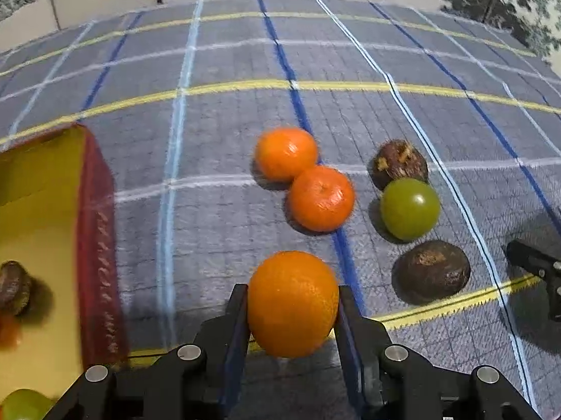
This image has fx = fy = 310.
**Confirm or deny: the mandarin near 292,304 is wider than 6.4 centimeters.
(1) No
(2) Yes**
1

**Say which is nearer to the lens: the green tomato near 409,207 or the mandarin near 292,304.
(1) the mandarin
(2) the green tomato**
1

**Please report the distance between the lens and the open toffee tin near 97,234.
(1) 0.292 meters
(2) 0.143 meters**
2

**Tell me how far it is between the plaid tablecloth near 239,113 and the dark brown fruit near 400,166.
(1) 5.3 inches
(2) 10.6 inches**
1

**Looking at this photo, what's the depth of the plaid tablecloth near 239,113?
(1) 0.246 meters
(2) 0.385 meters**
1

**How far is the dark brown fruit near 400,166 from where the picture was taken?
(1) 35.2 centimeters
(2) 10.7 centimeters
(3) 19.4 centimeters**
3

